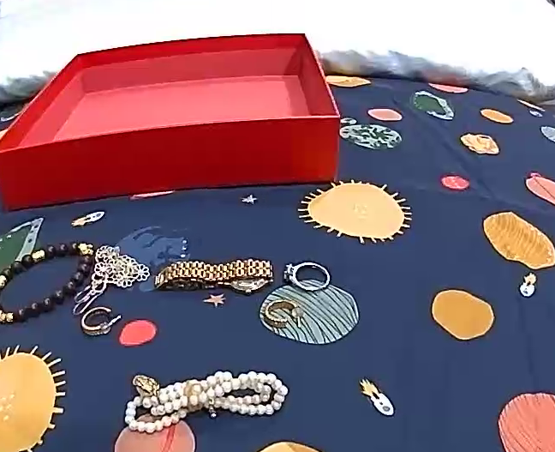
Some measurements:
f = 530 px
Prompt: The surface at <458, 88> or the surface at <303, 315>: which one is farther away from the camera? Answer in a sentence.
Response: Between the surface at <458, 88> and the surface at <303, 315>, the one lying at greater depth is the surface at <458, 88>.

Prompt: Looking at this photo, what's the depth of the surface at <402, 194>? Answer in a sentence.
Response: The distance from the camera to the surface at <402, 194> is 0.360 meters.

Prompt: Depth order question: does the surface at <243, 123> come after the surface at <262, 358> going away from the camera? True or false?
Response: True.

